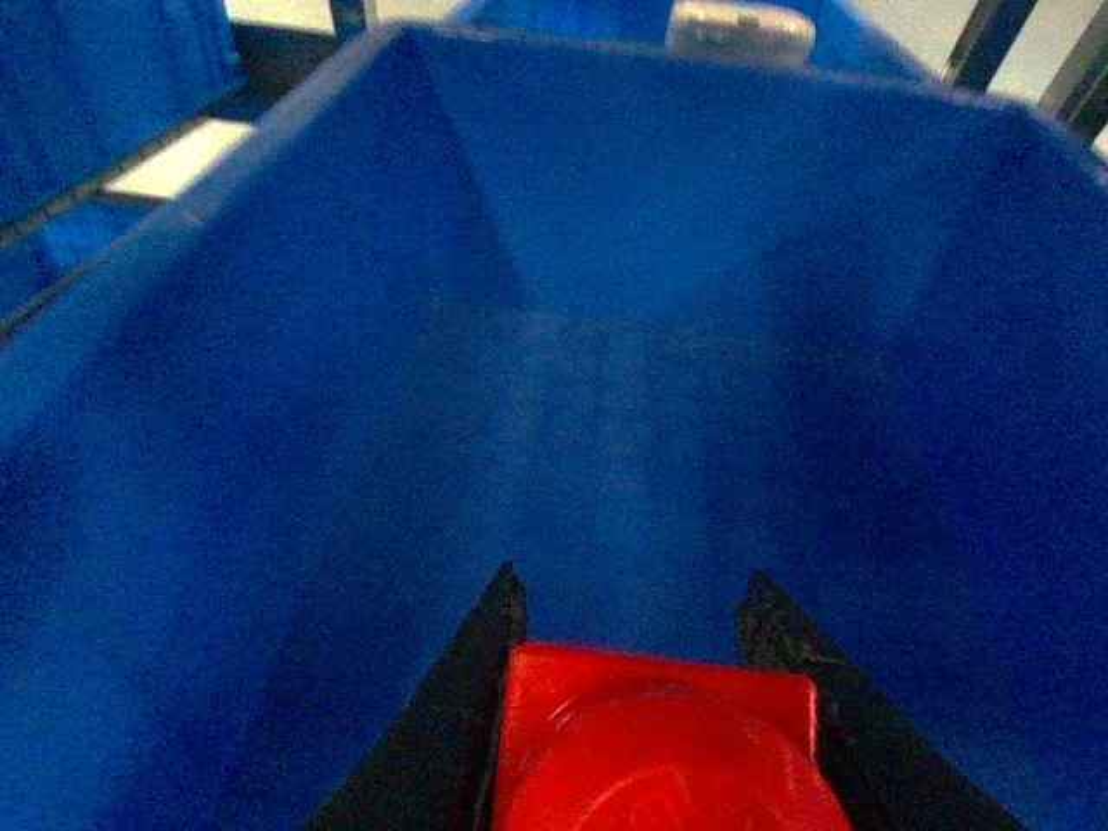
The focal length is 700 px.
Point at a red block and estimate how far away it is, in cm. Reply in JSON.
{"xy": [667, 736], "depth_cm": 6.5}
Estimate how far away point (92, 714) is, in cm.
17.4
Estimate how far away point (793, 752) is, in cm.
6.7
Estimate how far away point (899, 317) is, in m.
0.453
